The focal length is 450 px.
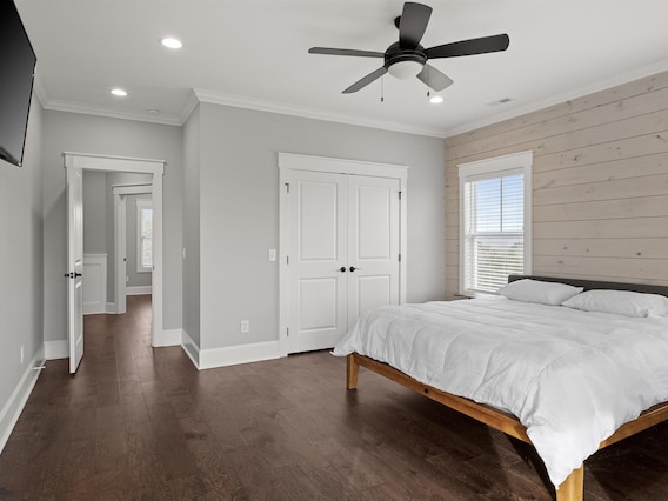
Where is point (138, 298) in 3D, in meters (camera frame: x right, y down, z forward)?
(-4.24, 1.03, 9.91)

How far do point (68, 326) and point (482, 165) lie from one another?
4.75m

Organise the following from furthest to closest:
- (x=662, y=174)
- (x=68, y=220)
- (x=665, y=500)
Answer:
(x=68, y=220) → (x=662, y=174) → (x=665, y=500)

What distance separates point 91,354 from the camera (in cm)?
497

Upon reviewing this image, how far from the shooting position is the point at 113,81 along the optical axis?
4.10 meters

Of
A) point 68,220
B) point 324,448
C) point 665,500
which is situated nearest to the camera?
point 665,500

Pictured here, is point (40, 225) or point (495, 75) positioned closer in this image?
point (495, 75)

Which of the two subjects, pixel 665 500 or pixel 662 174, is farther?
pixel 662 174

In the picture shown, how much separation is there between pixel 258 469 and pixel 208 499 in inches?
13.2

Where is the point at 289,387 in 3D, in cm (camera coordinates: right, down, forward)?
(-37, 115, 381)

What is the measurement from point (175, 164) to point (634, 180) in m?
4.68

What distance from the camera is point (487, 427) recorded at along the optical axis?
9.66ft

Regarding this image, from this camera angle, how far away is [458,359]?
8.55 feet

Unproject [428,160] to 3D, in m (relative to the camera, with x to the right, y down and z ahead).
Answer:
(1.21, -1.15, 5.72)

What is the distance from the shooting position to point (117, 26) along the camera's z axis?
10.1 ft

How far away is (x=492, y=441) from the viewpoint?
8.99 ft

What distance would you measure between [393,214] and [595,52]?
268 cm

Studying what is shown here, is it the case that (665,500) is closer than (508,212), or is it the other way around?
(665,500)

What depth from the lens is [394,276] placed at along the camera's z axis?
5514 mm

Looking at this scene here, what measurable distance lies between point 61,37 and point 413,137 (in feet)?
12.3

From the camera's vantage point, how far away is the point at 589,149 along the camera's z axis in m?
4.07

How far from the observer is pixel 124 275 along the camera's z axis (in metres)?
7.87

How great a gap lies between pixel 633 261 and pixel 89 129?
17.8 feet
